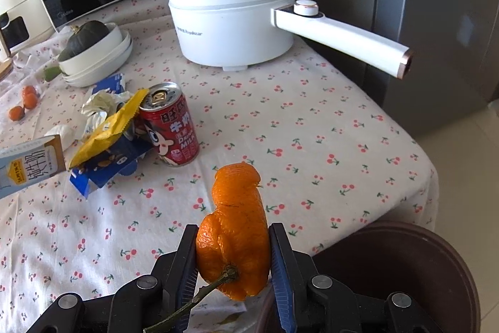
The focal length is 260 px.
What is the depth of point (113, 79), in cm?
42.1
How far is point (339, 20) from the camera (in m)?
0.49
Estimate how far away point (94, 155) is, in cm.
26.6
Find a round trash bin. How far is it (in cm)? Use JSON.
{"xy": [385, 258], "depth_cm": 29.5}
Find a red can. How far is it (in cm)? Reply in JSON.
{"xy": [163, 107], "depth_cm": 24.5}
